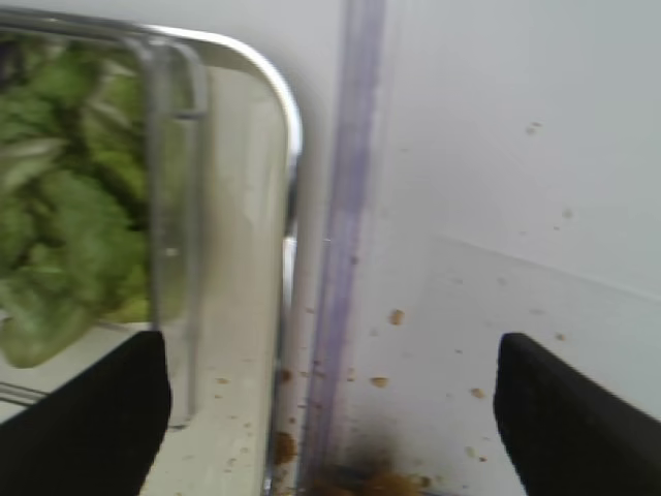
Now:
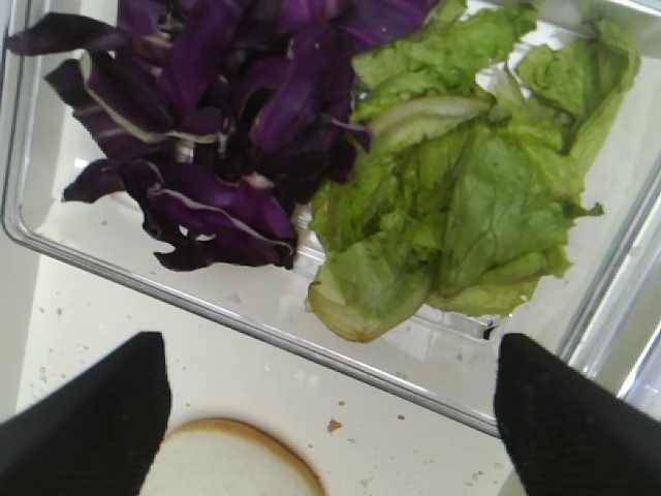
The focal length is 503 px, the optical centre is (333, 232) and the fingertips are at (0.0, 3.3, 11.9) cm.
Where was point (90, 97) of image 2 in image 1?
out of view
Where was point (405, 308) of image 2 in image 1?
[66, 329]
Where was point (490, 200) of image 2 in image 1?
[81, 225]
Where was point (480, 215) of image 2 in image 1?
[76, 240]
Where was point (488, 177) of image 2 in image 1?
[72, 204]
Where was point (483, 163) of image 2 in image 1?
[64, 194]
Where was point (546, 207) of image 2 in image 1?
[120, 223]
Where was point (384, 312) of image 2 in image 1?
[44, 336]
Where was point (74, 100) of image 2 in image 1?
out of view
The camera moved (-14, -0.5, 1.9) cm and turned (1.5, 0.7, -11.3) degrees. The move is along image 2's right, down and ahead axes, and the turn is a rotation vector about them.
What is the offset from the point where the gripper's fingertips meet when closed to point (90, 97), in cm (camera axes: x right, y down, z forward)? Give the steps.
Match in image 1: out of view, so can't triangulate
Depth by eye ≈ 17.6 cm
Right of the camera = (x − centre x) × depth ÷ focal length = (90 − 333) × 17.6 ÷ 503 = -8.5 cm
Down from the camera = (y − centre y) × depth ÷ focal length = (97 − 232) × 17.6 ÷ 503 = -4.7 cm
From the fingertips = (right, down, depth) − fingertips = (-8.5, -4.7, 17.6) − (0.0, 3.3, 11.9) = (-8.5, -8.0, 5.7) cm
Between the fingers? no
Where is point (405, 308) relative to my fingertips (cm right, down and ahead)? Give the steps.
Match in image 1: (66, 329)
Lens distortion: small
Corrected for the turn = (66, 329) rotated by (-1.5, -0.7, 11.3) degrees = (42, 288)
Disparity in x = 42 − 405 = -363 px
Pixels from centre = 42 − 333 = -291 px
Depth = (focal length × move right − pixels from centre × move ahead) ÷ disparity = (503 × (-14) − (-291) × 1.9) ÷ (-363) = (-7042 − (-552.9)) ÷ (-363) = -6489.1 ÷ (-363) = 17.9 cm
Right of the camera = (x − centre x) × depth ÷ focal length = (405 − 333) × 17.9 ÷ 503 = 2.6 cm
Down from the camera = (y − centre y) × depth ÷ focal length = (308 − 232) × 17.9 ÷ 503 = 2.7 cm
From the fingertips = (right, down, depth) − fingertips = (2.6, 2.7, 17.9) − (0.0, 3.3, 11.9) = (2.6, -0.6, 6.0) cm
Between the fingers? no
